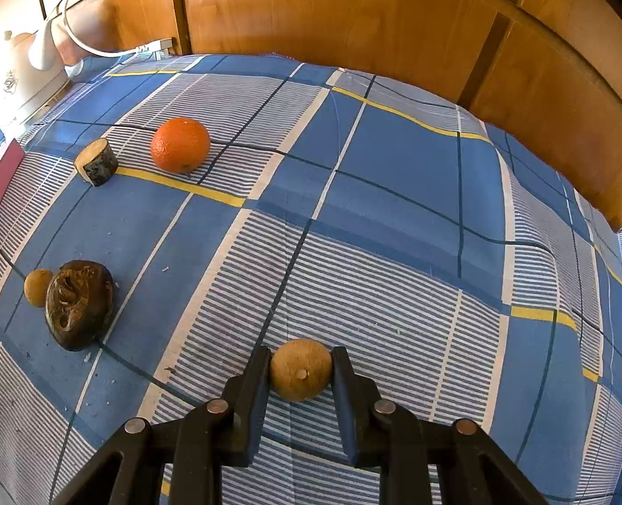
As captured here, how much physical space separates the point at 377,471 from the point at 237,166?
0.189 metres

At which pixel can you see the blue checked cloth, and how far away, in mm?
(395, 192), 170 mm

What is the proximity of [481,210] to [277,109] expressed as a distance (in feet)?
0.577

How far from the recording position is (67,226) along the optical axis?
0.450 feet

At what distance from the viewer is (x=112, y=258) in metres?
0.130

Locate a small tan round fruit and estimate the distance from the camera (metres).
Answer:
[301,369], 0.100 metres

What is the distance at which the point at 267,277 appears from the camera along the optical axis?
5.29 inches

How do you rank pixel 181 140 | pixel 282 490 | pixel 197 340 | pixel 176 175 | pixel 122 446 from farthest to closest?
pixel 176 175 → pixel 181 140 → pixel 197 340 → pixel 282 490 → pixel 122 446

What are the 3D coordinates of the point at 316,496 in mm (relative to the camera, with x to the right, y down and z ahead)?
(4, 106, 84)

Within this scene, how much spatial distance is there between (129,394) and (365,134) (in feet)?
0.745

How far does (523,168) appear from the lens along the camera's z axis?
0.727ft

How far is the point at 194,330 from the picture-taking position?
11.7 cm

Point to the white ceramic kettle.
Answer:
(24, 76)

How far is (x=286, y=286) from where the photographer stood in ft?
0.436

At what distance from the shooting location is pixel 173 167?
149mm

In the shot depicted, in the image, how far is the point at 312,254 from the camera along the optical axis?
0.143 meters

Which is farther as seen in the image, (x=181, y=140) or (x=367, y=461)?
(x=181, y=140)

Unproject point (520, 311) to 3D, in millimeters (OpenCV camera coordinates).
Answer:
(133, 33, 133)

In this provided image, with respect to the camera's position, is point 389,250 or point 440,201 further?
point 440,201

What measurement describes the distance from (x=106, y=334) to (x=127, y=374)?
2.6cm
